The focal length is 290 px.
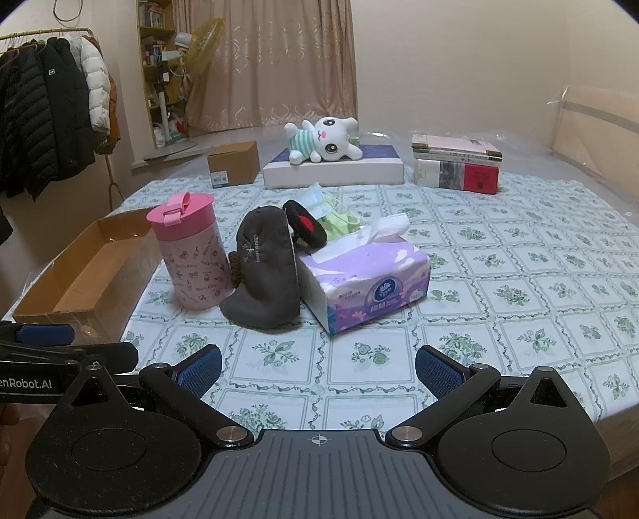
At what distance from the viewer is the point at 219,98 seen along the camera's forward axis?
204.7cm

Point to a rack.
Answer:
(64, 30)

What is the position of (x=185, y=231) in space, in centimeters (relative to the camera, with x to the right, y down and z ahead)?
(-15.6, -5.3, 32.7)

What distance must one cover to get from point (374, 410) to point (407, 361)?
0.07 metres

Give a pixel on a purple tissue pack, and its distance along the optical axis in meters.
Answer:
(371, 279), 0.304 meters

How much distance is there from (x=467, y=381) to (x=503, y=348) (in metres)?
0.26

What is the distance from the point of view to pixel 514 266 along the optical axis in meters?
0.40

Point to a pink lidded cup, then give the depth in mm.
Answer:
[189,249], 341 mm

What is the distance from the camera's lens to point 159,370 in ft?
0.28

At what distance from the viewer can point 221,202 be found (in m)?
0.71

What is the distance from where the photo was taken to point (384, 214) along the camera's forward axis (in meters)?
0.57

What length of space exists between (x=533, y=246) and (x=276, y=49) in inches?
89.57

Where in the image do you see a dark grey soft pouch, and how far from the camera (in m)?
(265, 275), 0.330 m

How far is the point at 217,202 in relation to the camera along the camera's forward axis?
28.28 inches

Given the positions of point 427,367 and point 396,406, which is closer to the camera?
point 427,367

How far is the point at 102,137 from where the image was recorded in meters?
0.99

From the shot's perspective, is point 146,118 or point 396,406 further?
point 146,118

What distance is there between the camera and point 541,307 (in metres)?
0.32

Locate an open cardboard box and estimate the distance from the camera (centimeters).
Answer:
[84, 271], 48.7 centimeters

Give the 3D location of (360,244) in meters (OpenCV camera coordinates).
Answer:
(0.049, -0.036, 0.336)

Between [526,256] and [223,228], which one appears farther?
[223,228]

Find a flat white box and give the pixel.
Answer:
(335, 169)

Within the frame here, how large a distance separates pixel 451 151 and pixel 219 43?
1740mm
